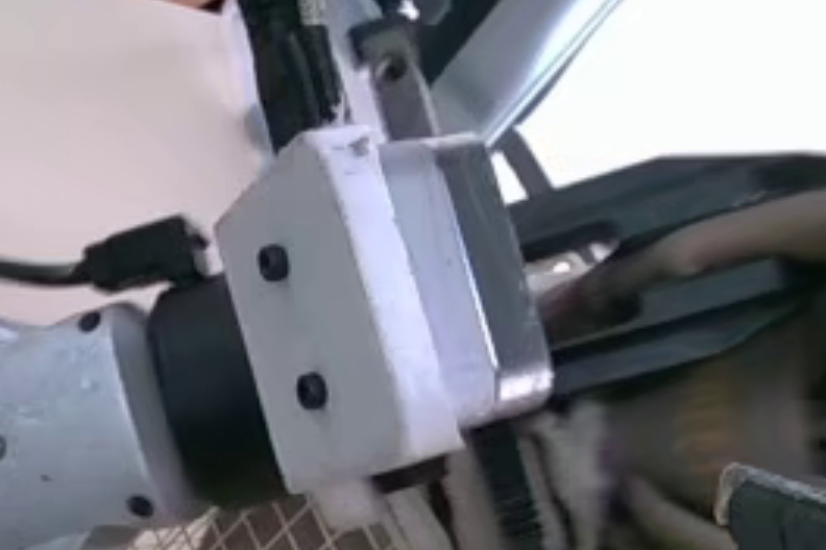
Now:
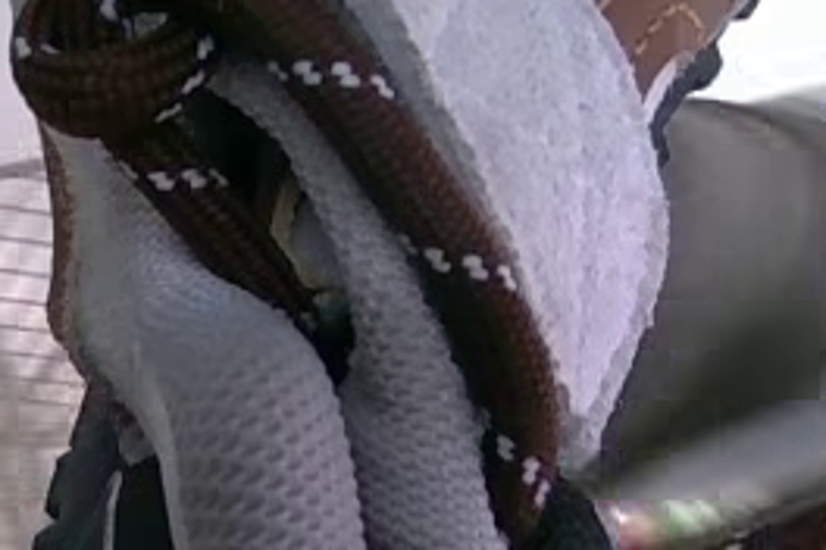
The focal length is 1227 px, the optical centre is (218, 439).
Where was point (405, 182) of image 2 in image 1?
moved
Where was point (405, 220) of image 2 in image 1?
moved
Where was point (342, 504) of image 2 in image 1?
out of view
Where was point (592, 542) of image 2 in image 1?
on the gripper
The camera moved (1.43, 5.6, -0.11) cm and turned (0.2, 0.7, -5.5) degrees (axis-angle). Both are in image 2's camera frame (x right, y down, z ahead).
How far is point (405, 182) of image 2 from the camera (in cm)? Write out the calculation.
In image 1: it moved, so can't triangulate
Depth by eye ≈ 6.3 cm
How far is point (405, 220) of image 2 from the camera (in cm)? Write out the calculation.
In image 1: it moved, so can't triangulate
Depth by eye ≈ 6.4 cm
